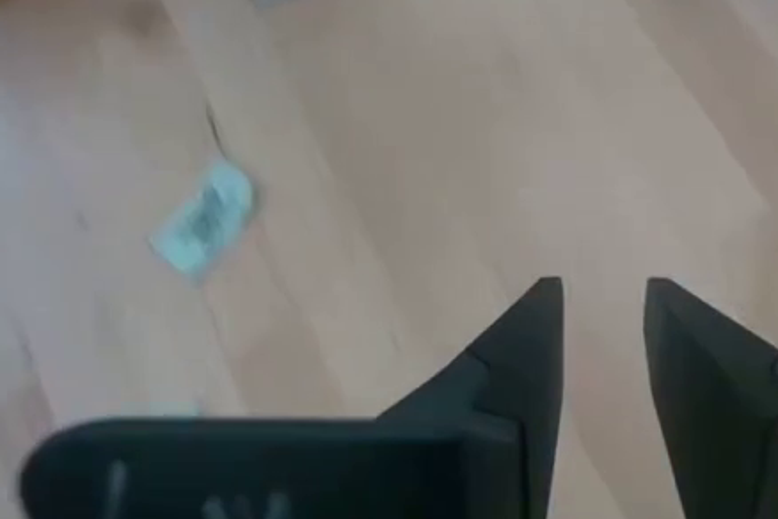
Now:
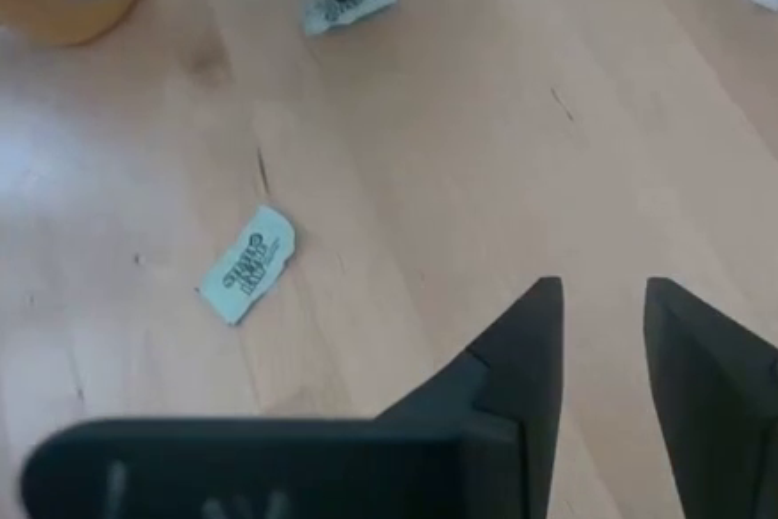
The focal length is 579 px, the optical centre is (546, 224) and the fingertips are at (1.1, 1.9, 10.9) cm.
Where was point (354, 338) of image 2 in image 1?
[318, 288]
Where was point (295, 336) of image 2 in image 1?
[258, 289]
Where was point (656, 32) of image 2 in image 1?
out of view
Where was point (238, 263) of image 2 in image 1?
[194, 219]
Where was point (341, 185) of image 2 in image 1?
[297, 140]
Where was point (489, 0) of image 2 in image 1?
out of view
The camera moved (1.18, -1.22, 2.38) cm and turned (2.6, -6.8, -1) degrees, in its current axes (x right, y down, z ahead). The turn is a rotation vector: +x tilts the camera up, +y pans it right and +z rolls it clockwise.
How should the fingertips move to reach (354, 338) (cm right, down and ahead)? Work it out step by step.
Same point in image 1: (318, 288)
Lens distortion: small
Corrected for the turn = (318, 288) rotated by (-2.6, 6.8, 1) degrees = (392, 309)
Disparity in x = 392 - 354 = 38 px
Pixels from centre = 392 - 546 = -154 px
Depth = (focal length * move right - pixels from centre * move ahead) / disparity = (579 * 1.18 - (-154) * 2.38) / 38 = (683.22 - (-366.52)) / 38 = 1049.74 / 38 = 27.6 cm
Right of the camera = (x - centre x) * depth / focal length = (354 - 546) * 27.6 / 579 = -9.2 cm
Down from the camera = (y - centre y) * depth / focal length = (338 - 224) * 27.6 / 579 = 5.4 cm
From the fingertips = (right, down, depth) - fingertips = (-9.2, 5.4, 27.6) - (1.1, 1.9, 10.9) = (-10.3, 3.5, 16.7) cm
Between the fingers? no
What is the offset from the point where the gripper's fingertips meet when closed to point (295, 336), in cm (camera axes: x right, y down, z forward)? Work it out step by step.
Same point in image 1: (258, 289)
Lens distortion: small
Corrected for the turn = (258, 289) rotated by (-2.6, 6.8, 1) degrees = (337, 308)
Disparity in x = 337 - 295 = 42 px
Pixels from centre = 337 - 546 = -209 px
Depth = (focal length * move right - pixels from centre * move ahead) / disparity = (579 * 1.18 - (-209) * 2.38) / 42 = (683.22 - (-497.42)) / 42 = 1180.64 / 42 = 28.1 cm
Right of the camera = (x - centre x) * depth / focal length = (295 - 546) * 28.1 / 579 = -12.2 cm
Down from the camera = (y - centre y) * depth / focal length = (336 - 224) * 28.1 / 579 = 5.4 cm
From the fingertips = (right, down, depth) - fingertips = (-12.2, 5.4, 28.1) - (1.1, 1.9, 10.9) = (-13.3, 3.5, 17.2) cm
Between the fingers? no
